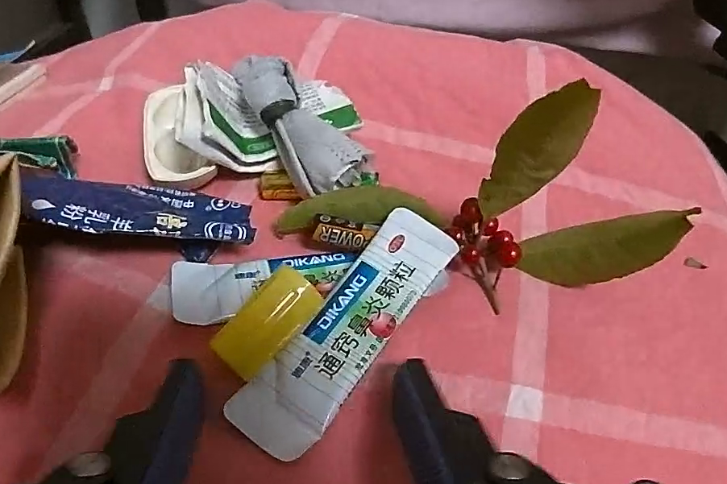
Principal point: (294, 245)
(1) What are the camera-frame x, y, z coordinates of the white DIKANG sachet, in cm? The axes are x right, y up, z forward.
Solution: (1.4, -2.4, 12.5)
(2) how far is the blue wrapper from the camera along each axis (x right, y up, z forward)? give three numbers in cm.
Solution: (-4.5, 0.7, 14.0)
